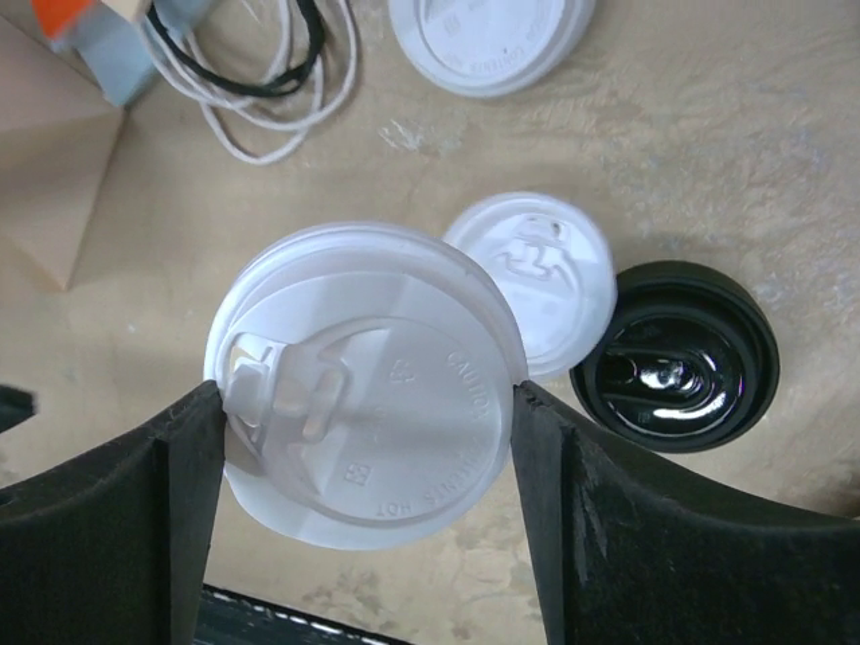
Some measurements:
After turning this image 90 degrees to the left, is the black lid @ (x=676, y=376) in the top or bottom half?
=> top
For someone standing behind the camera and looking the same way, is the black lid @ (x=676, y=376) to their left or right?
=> right
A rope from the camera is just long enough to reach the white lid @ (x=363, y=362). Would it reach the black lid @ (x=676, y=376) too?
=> no
